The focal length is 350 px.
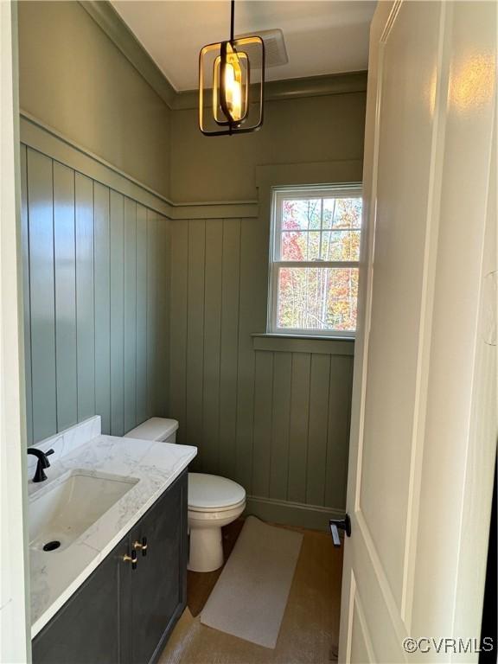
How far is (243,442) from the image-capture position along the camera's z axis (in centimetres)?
244

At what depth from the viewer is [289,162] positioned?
2.24 m

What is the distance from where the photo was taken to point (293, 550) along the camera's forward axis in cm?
215

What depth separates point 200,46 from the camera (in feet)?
6.15

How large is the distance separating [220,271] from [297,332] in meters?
0.66

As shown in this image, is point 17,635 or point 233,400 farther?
point 233,400

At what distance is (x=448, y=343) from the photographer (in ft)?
1.57

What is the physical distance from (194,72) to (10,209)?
206cm

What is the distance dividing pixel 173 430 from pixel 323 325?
3.90 ft

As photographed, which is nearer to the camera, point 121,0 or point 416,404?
point 416,404

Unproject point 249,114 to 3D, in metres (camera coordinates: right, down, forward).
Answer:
(0.00, -1.40, 2.25)

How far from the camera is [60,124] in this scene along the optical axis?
4.76ft

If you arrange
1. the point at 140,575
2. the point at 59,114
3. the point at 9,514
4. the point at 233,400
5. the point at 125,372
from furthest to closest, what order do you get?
1. the point at 233,400
2. the point at 125,372
3. the point at 59,114
4. the point at 140,575
5. the point at 9,514

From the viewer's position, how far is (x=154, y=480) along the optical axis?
4.32ft

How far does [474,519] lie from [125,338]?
6.10 ft

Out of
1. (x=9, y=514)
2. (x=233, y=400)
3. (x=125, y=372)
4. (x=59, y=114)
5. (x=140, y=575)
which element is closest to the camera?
(x=9, y=514)

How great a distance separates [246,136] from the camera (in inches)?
90.0

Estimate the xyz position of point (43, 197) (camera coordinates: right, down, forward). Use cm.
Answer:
(-80, -53, 137)

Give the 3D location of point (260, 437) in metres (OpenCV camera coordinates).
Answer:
(0.08, 0.72, 2.41)

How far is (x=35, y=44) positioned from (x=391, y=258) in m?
1.55

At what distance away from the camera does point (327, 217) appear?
2295 mm

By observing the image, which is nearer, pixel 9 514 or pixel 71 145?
pixel 9 514

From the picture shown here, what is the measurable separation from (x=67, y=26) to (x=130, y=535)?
200 cm
